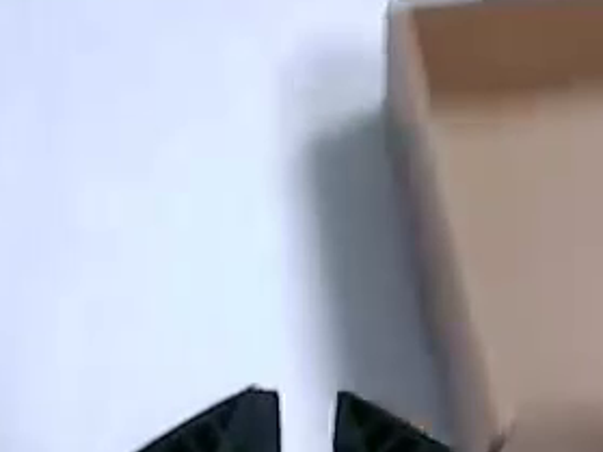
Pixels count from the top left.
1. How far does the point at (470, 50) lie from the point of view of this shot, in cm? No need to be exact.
Somewhere near 30 cm.
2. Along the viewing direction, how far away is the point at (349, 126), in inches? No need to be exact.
It's roughly 13 in from the lens.
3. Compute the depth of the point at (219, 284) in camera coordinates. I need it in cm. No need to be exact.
About 29 cm.
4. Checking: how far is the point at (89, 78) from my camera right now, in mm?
Roughly 328 mm.
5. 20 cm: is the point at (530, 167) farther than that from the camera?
yes
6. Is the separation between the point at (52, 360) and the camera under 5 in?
no
